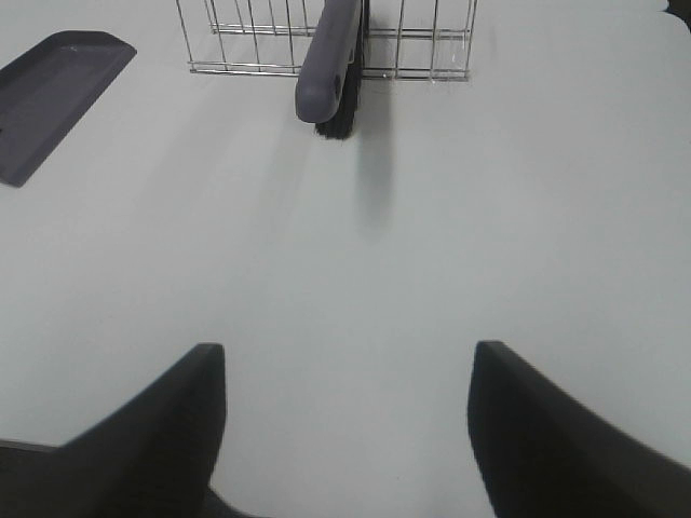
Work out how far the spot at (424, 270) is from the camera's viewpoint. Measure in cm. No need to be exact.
The spot at (424, 270) appears at a camera distance of 42 cm.
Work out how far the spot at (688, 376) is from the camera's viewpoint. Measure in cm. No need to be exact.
The spot at (688, 376) appears at a camera distance of 36 cm.
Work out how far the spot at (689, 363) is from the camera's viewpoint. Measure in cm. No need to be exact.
The spot at (689, 363) appears at a camera distance of 36 cm.
